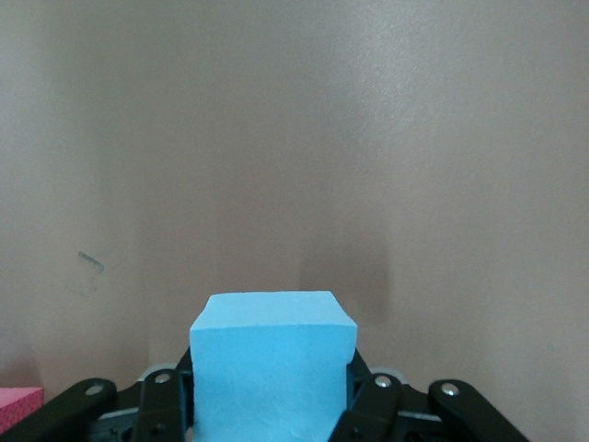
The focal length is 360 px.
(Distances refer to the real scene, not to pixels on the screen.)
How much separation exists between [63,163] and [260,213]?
134mm

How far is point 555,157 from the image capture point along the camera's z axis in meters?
0.191

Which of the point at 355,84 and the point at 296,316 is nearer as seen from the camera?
the point at 296,316

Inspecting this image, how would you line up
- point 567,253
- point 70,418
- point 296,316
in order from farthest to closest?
1. point 567,253
2. point 296,316
3. point 70,418

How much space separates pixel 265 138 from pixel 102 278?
132 millimetres

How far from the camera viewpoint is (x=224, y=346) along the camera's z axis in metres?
0.121

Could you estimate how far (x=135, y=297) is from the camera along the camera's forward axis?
0.706 feet

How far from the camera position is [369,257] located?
200 mm

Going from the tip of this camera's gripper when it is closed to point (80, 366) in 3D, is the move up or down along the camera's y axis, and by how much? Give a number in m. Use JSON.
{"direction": "down", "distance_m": 0.024}

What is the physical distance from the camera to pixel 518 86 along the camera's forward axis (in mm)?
197

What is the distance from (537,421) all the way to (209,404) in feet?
0.559

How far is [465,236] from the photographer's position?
194mm

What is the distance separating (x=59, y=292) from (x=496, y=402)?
0.262 metres

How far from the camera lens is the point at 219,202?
0.213 m

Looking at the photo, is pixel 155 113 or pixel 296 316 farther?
pixel 155 113

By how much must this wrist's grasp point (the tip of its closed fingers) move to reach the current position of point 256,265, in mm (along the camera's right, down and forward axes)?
(-14, -39, 43)

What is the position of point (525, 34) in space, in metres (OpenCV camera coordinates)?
(0.128, -0.107, 0.198)

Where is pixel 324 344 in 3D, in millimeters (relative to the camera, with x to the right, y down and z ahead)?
(9, 42, 124)

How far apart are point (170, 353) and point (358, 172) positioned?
0.153 m

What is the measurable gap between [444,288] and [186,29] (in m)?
0.220

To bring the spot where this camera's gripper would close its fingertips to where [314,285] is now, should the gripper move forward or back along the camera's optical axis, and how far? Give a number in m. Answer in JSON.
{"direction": "forward", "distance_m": 0.038}

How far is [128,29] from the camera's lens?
22.9 centimetres

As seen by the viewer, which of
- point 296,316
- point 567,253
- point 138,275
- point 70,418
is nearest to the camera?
point 70,418

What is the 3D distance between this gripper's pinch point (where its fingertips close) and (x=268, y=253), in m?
0.063

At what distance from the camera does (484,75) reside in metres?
0.199

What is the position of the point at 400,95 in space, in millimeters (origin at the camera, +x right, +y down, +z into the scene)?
(59, -75, 204)

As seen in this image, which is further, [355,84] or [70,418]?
[355,84]
